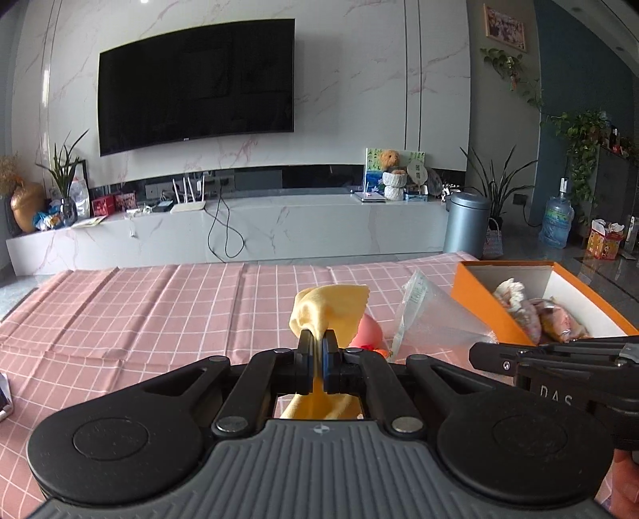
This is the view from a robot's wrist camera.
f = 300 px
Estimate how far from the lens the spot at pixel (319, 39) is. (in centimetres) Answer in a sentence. The range from the camera to the spot at pixel (319, 39) is 138.2 centimetres.
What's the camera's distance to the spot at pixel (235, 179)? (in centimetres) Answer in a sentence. The camera sees the spot at pixel (235, 179) at a depth of 168.9 centimetres.
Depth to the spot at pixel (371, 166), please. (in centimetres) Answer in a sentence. Seen from the camera, the spot at pixel (371, 166) lies at a depth of 174.0 centimetres.
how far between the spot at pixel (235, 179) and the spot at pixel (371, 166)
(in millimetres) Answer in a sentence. A straight line from the spot at pixel (235, 179) to the spot at pixel (371, 166) would be 831 millimetres long.
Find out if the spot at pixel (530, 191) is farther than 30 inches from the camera Yes
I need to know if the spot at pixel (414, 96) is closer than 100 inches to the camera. Yes
